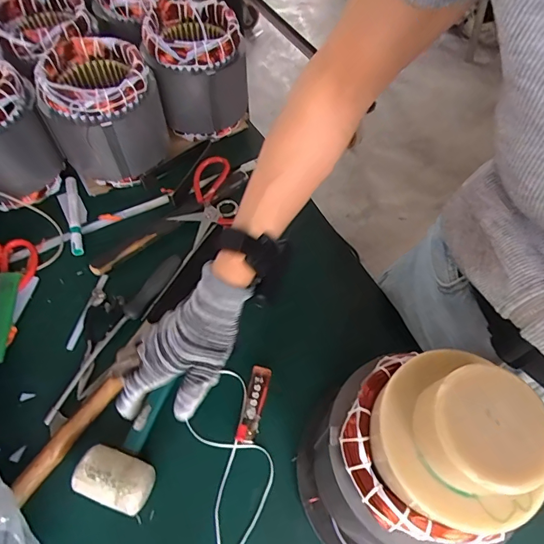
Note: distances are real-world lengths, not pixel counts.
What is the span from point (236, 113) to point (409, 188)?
1.23m

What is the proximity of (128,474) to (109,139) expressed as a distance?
40.6 cm

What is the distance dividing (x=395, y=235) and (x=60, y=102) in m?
1.31

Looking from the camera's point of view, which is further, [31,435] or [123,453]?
[31,435]

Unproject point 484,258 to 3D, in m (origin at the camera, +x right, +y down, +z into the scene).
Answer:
(0.160, -0.010, 0.309)

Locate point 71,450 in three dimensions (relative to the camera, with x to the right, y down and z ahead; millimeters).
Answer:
(-216, 193, 442)

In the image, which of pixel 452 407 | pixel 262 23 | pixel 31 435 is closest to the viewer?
pixel 452 407

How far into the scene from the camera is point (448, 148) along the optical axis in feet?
5.89

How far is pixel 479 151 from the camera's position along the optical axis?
6.026ft

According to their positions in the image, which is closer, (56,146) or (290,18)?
(56,146)

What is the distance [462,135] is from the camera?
181.0 cm

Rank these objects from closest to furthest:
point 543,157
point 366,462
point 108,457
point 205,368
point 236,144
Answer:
point 543,157
point 366,462
point 205,368
point 108,457
point 236,144

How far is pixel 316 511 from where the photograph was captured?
1.368 ft

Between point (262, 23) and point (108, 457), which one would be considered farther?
point (262, 23)

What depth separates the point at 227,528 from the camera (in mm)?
414

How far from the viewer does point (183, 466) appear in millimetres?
443

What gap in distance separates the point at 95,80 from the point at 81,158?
10.9 centimetres

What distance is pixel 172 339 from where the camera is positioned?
37.2 centimetres

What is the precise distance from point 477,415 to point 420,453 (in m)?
0.05

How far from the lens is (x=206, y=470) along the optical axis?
1.468ft

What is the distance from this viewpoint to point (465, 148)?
183.3 centimetres

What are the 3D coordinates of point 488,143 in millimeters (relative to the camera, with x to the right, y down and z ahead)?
(973, -577, 1840)

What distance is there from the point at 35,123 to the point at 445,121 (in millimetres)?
1670
